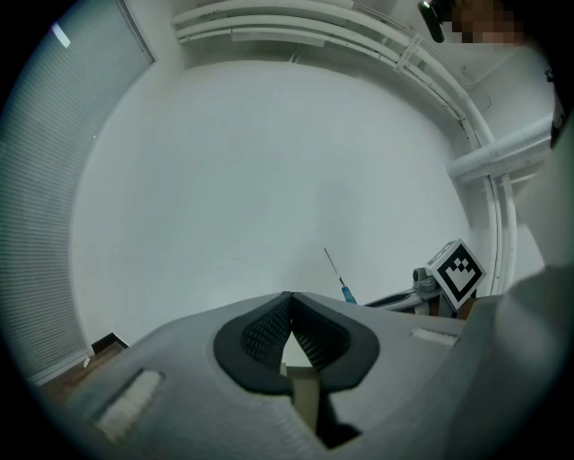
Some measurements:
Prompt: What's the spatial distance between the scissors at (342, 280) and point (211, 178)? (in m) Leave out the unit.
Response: 0.79

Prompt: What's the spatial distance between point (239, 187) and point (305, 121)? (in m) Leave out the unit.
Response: 0.52

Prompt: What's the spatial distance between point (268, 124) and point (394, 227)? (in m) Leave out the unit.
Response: 0.88

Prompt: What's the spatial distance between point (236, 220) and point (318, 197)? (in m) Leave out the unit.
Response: 0.39

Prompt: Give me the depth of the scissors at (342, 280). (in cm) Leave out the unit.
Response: 59

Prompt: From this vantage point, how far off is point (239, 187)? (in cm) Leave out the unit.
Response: 59

